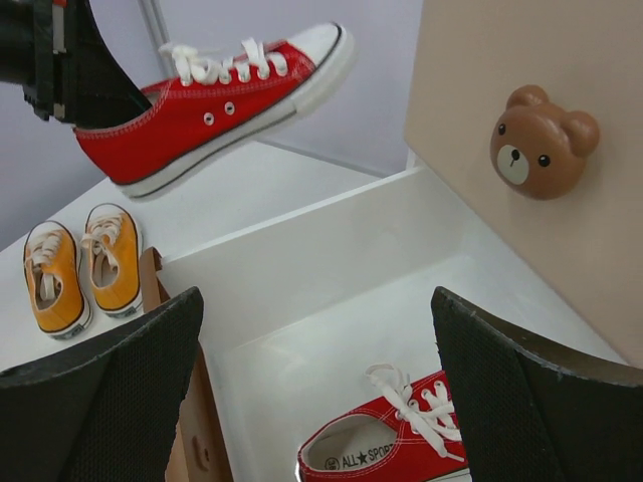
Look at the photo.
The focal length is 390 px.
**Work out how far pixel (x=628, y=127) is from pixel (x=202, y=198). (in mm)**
705 millimeters

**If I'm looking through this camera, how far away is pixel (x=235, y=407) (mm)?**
424 millimeters

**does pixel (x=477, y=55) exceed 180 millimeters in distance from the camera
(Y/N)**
Y

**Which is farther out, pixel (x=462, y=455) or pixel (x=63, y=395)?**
pixel (x=462, y=455)

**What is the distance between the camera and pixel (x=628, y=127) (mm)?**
179 millimeters

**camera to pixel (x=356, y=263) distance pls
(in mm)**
453 millimeters

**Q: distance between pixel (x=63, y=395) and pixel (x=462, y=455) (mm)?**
345 millimeters

